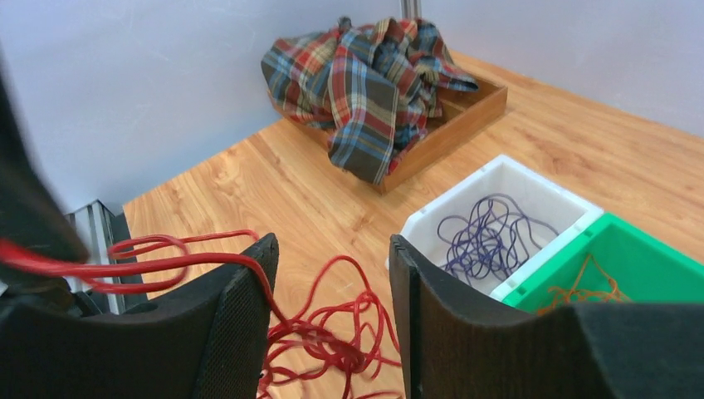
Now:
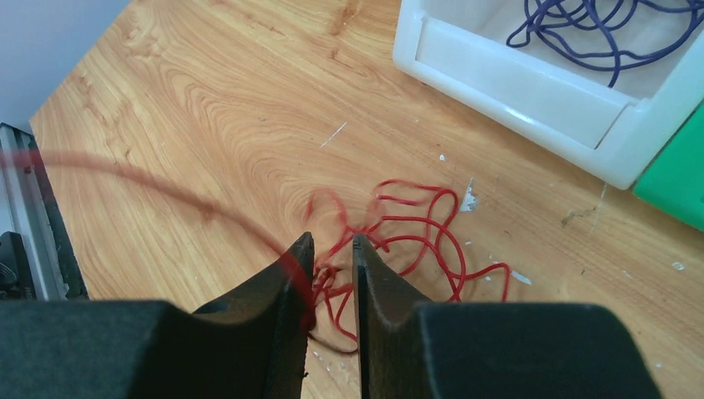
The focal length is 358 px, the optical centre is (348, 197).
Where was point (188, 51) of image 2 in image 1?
[261, 204]
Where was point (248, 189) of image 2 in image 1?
[289, 304]
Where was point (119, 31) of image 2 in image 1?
[210, 169]
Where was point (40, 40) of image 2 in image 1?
[153, 157]
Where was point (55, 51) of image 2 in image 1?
[157, 165]
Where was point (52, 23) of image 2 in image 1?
[166, 150]
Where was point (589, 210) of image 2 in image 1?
hidden
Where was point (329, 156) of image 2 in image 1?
[340, 299]
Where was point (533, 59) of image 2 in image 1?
hidden
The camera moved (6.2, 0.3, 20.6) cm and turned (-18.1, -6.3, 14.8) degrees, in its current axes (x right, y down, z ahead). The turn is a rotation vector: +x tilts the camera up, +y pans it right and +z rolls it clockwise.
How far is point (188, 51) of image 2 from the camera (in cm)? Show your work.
Same point in image 1: (261, 204)
Lens distortion: small
Without the rotation = (261, 204) rotated by (18.1, 6.3, -14.8) degrees = (289, 108)
Parallax in x = 289 - 188 = 101 px
Pixels from centre = 289 - 348 = -59 px
Depth = (focal length · move right - pixels from centre · move ahead) / parallax = (358 · 6.2 - (-59) · 20.6) / 101 = (2219.6 - (-1215.4)) / 101 = 3435 / 101 = 34.0 cm
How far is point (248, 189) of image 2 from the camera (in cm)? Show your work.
Same point in image 1: (289, 304)
Lens distortion: small
Without the rotation = (289, 304) rotated by (18.1, 6.3, -14.8) degrees = (344, 194)
Parallax in x = 344 - 248 = 96 px
Pixels from centre = 344 - 348 = -4 px
Depth = (focal length · move right - pixels from centre · move ahead) / parallax = (358 · 6.2 - (-4) · 20.6) / 96 = (2219.6 - (-82.4)) / 96 = 2302 / 96 = 24.0 cm
